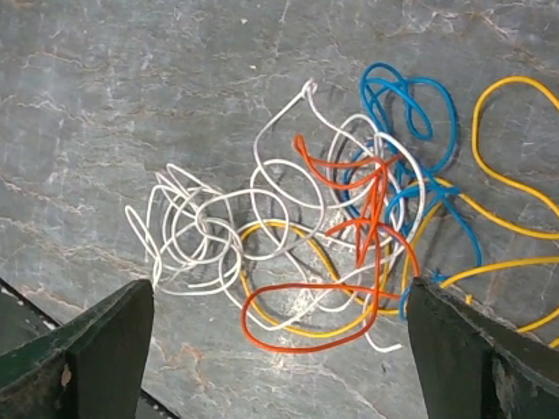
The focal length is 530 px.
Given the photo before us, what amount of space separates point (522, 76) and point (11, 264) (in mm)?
335

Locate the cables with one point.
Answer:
(357, 222)

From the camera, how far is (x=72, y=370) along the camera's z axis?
0.303 feet

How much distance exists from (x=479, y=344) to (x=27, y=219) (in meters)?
0.336

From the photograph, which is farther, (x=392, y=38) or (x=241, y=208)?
(x=241, y=208)

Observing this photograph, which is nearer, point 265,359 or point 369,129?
point 369,129

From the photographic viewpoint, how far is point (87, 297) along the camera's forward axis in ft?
1.098

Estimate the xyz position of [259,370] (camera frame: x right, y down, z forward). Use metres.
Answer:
(-0.011, 0.085, 0.279)

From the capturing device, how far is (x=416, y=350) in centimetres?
14.1

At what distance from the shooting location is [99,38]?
0.333 m

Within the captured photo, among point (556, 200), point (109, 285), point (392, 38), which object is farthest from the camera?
point (109, 285)

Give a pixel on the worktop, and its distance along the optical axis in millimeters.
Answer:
(57, 65), 349 millimeters

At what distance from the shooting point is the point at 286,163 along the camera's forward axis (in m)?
0.252

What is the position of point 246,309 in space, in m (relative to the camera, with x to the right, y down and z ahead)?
(-0.017, 0.053, 0.282)

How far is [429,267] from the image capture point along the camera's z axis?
0.240 meters

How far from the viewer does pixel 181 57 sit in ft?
1.001

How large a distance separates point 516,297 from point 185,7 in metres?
0.231

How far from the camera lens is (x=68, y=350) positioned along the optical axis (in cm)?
9.5

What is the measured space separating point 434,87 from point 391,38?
32 mm
